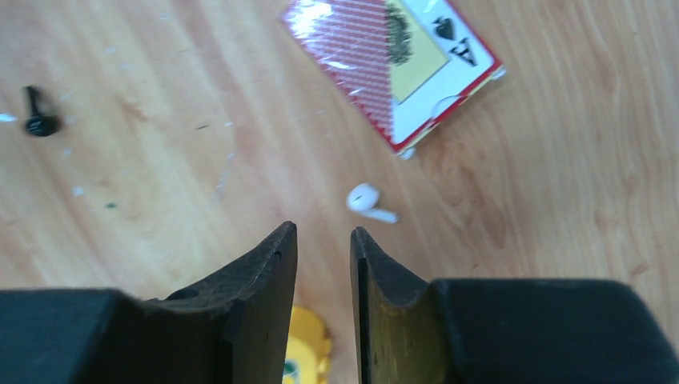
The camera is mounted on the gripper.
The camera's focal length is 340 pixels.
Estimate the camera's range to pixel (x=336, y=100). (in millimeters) Approximately 193 mm
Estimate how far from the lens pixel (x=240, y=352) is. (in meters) Approximately 0.067 m
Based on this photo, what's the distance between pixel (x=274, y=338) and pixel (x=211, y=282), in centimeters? Approximately 2.9 cm
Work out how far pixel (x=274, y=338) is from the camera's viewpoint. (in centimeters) Approximately 10.0 cm
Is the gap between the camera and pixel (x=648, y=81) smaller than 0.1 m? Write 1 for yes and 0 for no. 0
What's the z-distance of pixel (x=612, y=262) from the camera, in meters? Approximately 0.197 m
